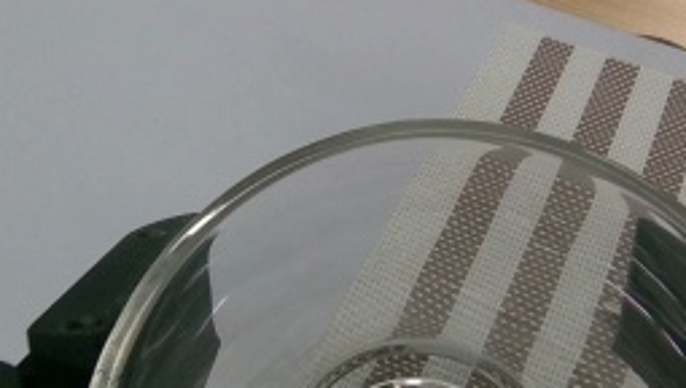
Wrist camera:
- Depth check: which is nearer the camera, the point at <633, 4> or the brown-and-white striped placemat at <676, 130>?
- It's the brown-and-white striped placemat at <676, 130>.
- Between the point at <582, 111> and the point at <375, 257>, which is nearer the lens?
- The point at <375, 257> sits closer.
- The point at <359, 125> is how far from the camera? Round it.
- It's roughly 19 centimetres from the lens.
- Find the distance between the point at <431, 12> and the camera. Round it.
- The camera is 21 centimetres from the point at <431, 12>.
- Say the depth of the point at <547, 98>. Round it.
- I'd say 19 centimetres.
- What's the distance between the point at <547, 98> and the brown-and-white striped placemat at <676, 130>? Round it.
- That's roughly 4 centimetres.
